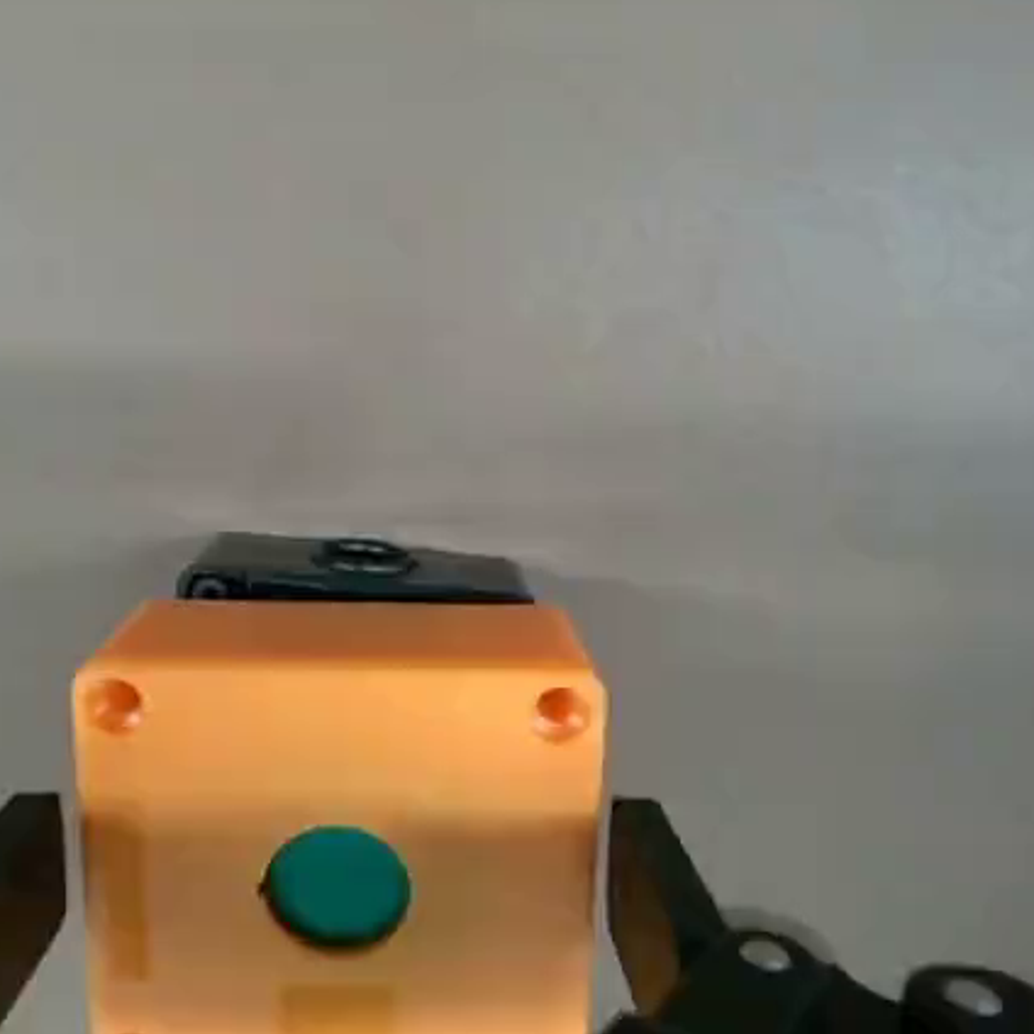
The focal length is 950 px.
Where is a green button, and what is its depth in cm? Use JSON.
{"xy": [335, 884], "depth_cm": 13.7}
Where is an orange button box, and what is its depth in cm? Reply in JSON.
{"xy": [340, 749], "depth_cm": 13.5}
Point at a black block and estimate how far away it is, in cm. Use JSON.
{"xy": [359, 569], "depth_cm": 19.0}
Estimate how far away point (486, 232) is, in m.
0.200
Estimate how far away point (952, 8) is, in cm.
19.2
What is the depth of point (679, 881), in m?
0.113
